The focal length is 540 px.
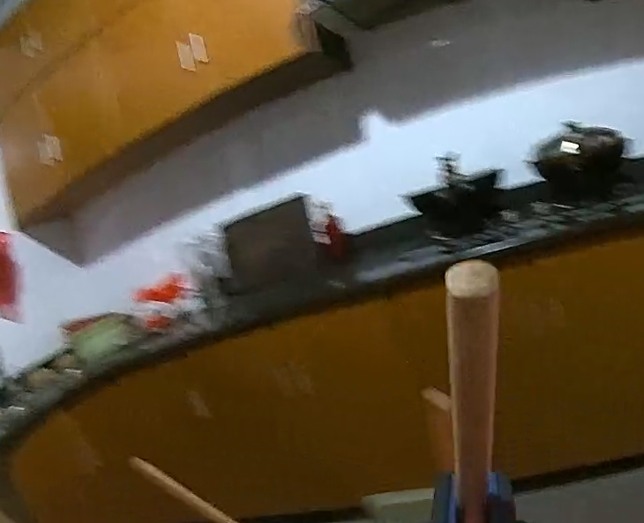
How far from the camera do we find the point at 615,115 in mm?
1666

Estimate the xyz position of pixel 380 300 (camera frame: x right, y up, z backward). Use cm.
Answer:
(16.2, -10.7, -148.7)

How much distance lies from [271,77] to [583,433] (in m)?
1.523

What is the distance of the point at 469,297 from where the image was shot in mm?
76

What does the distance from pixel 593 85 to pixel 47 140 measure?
219.0 centimetres

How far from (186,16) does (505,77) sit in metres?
1.162

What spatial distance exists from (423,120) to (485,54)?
33.6 cm

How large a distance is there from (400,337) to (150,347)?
943 millimetres

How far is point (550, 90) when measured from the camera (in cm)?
174.2

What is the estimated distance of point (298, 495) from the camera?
1.735m

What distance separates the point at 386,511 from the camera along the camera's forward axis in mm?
355

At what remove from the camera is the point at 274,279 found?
2174 mm

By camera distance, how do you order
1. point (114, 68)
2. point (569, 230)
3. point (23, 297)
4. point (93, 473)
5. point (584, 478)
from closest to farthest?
point (569, 230), point (584, 478), point (93, 473), point (114, 68), point (23, 297)

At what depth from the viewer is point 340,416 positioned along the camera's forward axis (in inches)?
63.21

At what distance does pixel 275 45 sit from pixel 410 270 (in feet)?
2.873

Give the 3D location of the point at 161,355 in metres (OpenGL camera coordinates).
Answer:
(-0.567, -0.301, -1.815)

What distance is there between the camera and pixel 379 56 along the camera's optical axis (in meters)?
1.952

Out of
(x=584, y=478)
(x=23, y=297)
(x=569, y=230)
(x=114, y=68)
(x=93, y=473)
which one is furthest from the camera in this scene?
(x=23, y=297)

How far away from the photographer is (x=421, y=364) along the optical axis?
1.480 metres

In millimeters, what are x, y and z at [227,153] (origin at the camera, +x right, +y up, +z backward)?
(-413, 459, -2250)

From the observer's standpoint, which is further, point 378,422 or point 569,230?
point 378,422

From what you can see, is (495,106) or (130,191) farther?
(130,191)

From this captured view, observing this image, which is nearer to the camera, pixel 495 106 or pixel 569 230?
pixel 569 230
